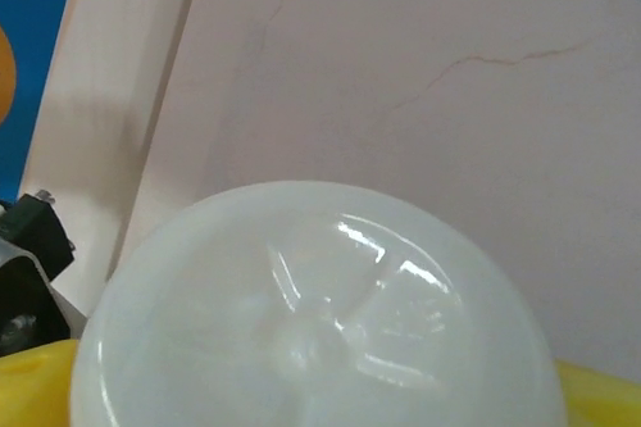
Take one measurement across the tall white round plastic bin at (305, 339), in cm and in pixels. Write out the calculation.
Actual size ≈ 6.4 cm
Opposite edges: (83, 337), (542, 337)
Size in pixels = 542 - 83 = 459 px
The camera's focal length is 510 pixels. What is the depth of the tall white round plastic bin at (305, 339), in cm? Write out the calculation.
Depth = focal length · actual size / size in pixels = 510 · 6.4 / 459 = 7.1 cm
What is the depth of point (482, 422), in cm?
6.2
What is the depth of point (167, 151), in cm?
60.6
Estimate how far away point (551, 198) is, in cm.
25.9
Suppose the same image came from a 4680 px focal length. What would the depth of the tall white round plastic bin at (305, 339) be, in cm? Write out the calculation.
Depth = focal length · actual size / size in pixels = 4680 · 6.4 / 459 = 65.3 cm
